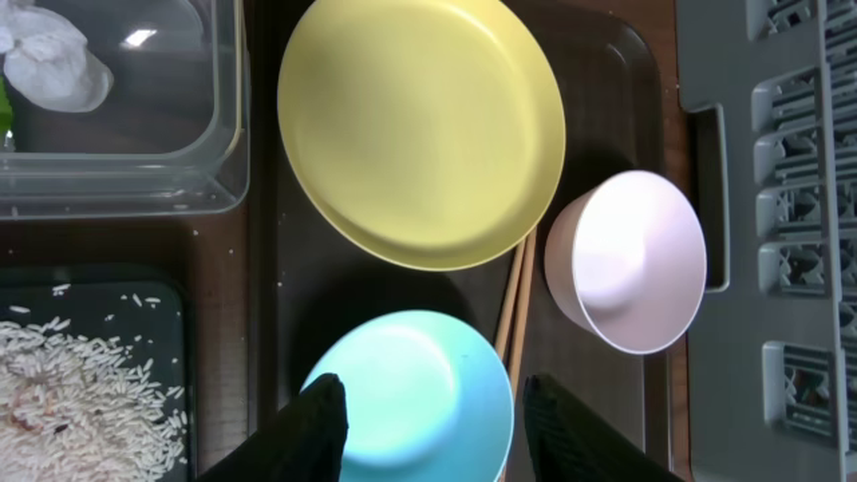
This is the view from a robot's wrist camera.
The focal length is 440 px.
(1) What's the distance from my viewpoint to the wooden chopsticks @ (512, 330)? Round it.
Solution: 0.30 m
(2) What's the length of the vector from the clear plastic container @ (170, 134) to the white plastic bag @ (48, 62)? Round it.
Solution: 0.06 m
